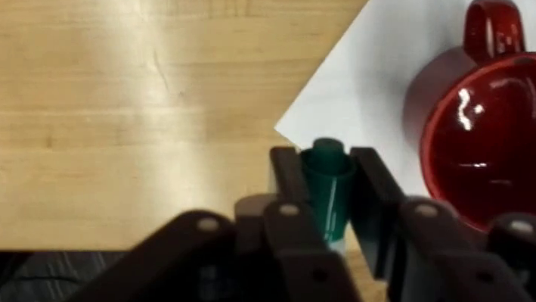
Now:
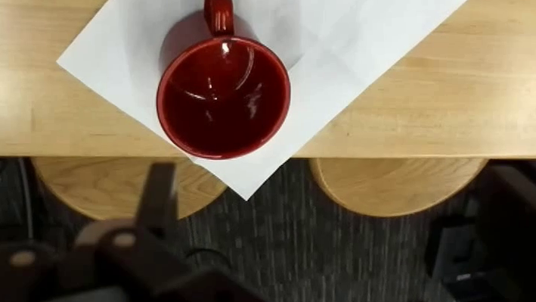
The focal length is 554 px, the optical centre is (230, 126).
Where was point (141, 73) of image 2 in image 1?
[382, 133]
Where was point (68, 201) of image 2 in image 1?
out of view
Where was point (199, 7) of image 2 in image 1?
[455, 41]
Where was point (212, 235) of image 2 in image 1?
out of view
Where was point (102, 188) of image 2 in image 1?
out of view
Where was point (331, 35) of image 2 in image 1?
out of view
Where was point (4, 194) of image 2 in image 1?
out of view
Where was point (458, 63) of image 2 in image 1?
out of view
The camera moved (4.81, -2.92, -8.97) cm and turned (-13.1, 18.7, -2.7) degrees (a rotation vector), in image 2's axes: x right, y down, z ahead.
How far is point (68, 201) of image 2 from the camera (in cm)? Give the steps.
In image 1: out of view, so can't triangulate
Depth ≈ 85.0 cm
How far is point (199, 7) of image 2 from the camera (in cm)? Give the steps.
In image 1: (455, 41)
Lens distortion: small
Without the rotation = (455, 41) rotated by (13.1, -18.7, 2.7) degrees = (276, -78)
Shift in y = -78 - 7 = -85 px
Pixels from centre = -78 - 126 = -204 px
Depth = (focal length * move down - pixels from centre * move ahead) / shift = (554 * (-2.92) - (-204) * (-8.97)) / (-85) = (-1617.68 - 1829.88) / (-85) = -3447.56 / (-85) = 40.6 cm
